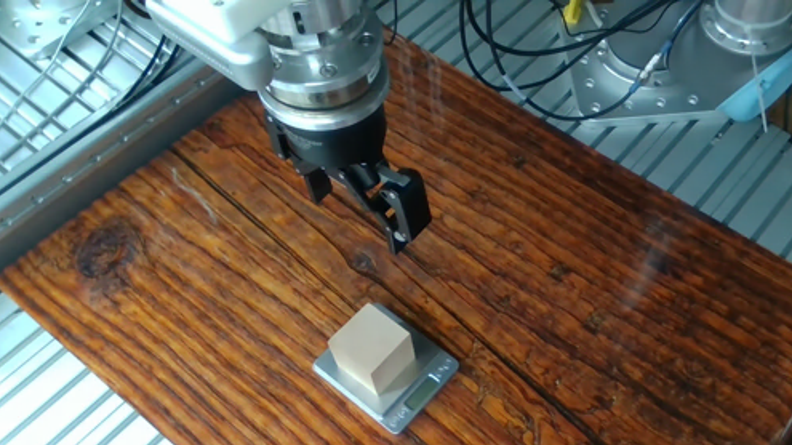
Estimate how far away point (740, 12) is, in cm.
79.4
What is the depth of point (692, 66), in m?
0.90
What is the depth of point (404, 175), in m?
0.54
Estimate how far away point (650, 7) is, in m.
0.91
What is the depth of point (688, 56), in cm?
89.9
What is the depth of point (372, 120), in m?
0.52
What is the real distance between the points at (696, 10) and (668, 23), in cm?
3.6
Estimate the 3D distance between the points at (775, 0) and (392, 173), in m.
0.48
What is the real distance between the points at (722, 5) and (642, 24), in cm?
13.8
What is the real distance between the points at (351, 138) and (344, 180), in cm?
5.3
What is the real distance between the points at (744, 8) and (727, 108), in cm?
13.5
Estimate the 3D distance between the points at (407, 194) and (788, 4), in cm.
49.1
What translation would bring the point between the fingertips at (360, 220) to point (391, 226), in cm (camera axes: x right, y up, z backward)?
3.6, -1.1, 6.3
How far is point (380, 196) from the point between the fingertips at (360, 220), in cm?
7.5
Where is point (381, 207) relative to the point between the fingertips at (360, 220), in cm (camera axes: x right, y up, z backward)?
2.9, 0.4, 6.9
